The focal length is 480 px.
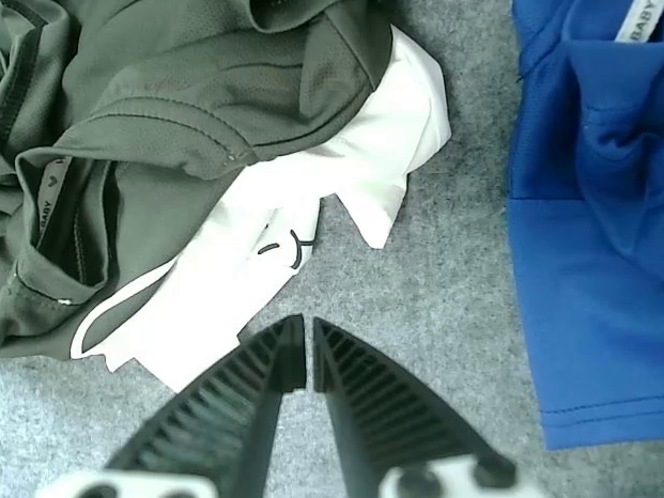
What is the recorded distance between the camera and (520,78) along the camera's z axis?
0.637 ft

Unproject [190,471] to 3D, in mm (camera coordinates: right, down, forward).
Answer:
(-23, 36, 79)

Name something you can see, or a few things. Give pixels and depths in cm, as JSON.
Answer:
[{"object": "olive shirt", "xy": [153, 96], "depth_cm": 17.1}, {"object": "white shirt", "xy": [313, 192], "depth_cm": 18.2}]

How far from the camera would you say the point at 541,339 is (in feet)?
0.658

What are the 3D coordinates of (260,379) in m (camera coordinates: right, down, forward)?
(-0.015, 0.028, 0.104)

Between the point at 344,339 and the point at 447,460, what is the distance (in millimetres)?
50

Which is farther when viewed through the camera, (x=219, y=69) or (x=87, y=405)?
(x=87, y=405)

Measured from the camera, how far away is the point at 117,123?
17.5cm

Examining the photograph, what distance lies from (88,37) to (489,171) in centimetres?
17.7

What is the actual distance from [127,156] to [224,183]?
34mm

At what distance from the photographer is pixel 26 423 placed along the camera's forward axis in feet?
0.908

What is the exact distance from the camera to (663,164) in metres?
0.156

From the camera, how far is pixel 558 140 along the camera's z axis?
0.181m

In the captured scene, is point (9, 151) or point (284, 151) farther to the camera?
point (9, 151)

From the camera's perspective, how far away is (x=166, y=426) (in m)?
0.089

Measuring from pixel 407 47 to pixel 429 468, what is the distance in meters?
0.152

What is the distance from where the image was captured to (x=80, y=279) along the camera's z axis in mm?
203

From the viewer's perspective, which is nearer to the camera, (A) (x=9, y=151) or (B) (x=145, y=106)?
(B) (x=145, y=106)
